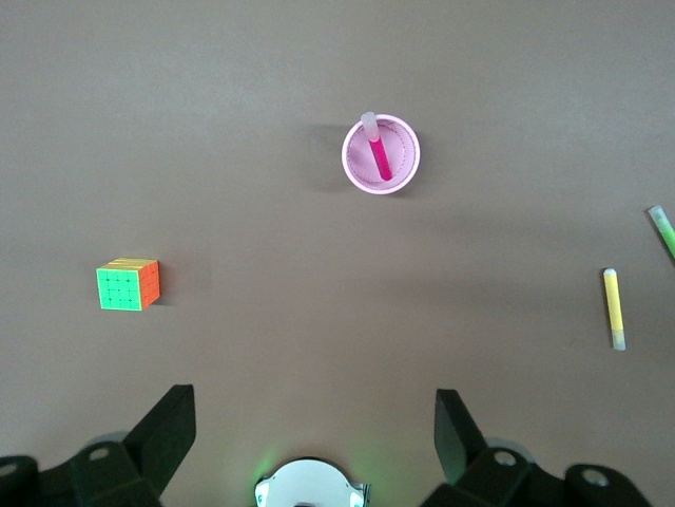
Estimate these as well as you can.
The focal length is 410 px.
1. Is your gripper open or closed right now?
My gripper is open, with its two black fingers spread wide apart.
2. With 300 millimeters more along my pointing direction, would I still be short of the marker at x=377, y=155?
Yep.
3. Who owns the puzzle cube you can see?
I can't tell from the photo who owns the puzzle cube.
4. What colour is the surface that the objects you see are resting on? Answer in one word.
Grey
5. Quick one: lateral offset from the jaws to the marker at x=377, y=155?
Right by 55 millimeters.
6. To point the jaws dead-on at the cup at x=354, y=174, how much should they move horizontally and vertically in the gripper frame?
Right by 28 millimeters, then up by 135 millimeters.
